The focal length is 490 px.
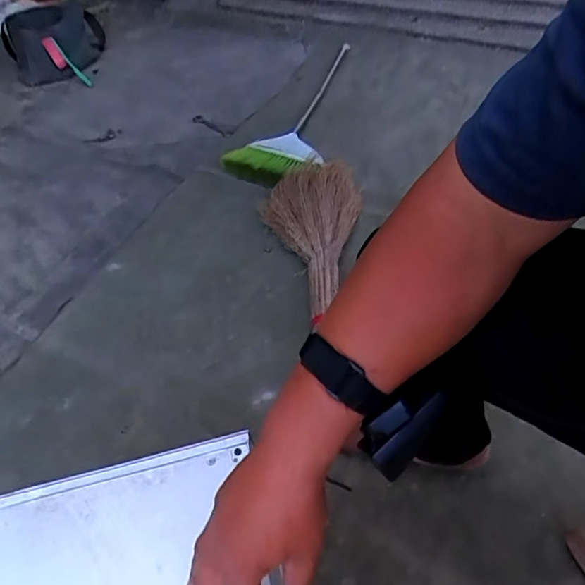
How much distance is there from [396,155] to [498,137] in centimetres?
96.0

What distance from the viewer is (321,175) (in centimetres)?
113.6

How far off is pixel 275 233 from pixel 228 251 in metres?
0.113

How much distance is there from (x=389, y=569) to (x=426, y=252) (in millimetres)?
554

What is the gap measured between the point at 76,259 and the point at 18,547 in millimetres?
823

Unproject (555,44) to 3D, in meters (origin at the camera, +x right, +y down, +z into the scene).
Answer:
(0.133, -0.125, 0.250)

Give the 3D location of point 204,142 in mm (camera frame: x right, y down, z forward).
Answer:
(-244, -413, 1362)

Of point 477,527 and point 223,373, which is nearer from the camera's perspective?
point 477,527

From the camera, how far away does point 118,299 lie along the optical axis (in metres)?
1.039

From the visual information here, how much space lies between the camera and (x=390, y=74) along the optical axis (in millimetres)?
1399

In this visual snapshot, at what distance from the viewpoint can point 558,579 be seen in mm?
652

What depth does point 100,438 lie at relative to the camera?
84.5 cm

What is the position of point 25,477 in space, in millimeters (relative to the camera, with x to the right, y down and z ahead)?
(-441, 306, 818)

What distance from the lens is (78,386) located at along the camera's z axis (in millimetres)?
914

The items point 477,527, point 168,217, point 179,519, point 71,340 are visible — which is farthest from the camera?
point 168,217

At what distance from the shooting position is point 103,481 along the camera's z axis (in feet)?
1.603

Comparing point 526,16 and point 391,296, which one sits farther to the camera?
point 526,16

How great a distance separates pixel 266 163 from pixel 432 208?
0.934 meters

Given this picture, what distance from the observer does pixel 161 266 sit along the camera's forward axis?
1.066 meters

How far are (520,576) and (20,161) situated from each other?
1548 millimetres

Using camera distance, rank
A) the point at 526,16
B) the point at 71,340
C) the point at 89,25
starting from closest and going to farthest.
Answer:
the point at 71,340
the point at 526,16
the point at 89,25

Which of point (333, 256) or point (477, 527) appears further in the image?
point (333, 256)

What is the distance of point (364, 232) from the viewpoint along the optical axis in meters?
1.048
